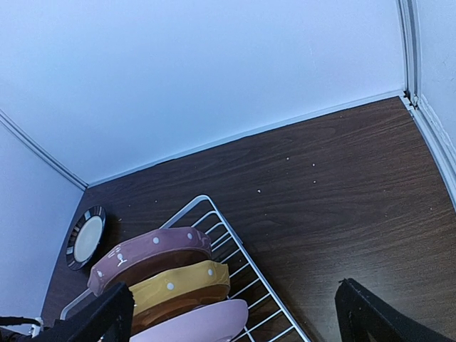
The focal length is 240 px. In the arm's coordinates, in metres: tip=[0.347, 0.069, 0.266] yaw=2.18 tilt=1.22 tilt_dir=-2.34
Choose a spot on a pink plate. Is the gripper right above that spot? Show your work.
Pink plate: at (217, 322)
Where the gripper would land: (325, 327)
Error right in the picture ≈ -0.078 m
Error up in the picture ≈ 0.007 m
Picture right, in the arm's axes = (cos(yaw), sin(yaw)) = (cos(2.18), sin(2.18)) = (-0.572, 0.820)
Picture up, in the arm's axes = (-sin(yaw), cos(yaw)) = (-0.820, -0.572)
Move = error right * picture right + error up * picture up = -0.078 * (-0.572, 0.820) + 0.007 * (-0.820, -0.572) = (0.039, -0.068) m
Target = tip + move = (0.347, 0.069) + (0.039, -0.068) = (0.386, 0.001) m
Length of the move = sqrt(0.039^2 + (-0.068)^2) = 0.078 m
Lined up (within 0.02 m)? 0.078 >= 0.02, so no
